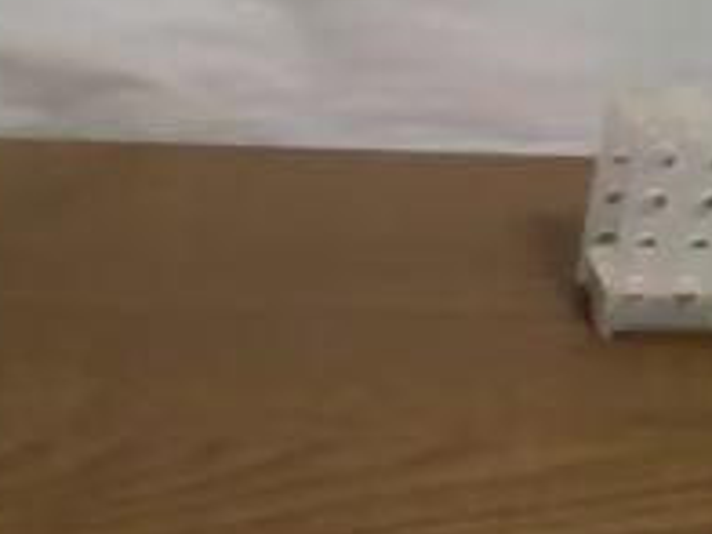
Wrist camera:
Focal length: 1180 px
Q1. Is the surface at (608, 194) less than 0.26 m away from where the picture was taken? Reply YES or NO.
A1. NO

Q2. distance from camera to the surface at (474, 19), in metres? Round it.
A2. 0.62 m.

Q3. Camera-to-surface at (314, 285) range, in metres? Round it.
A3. Roughly 0.51 m.

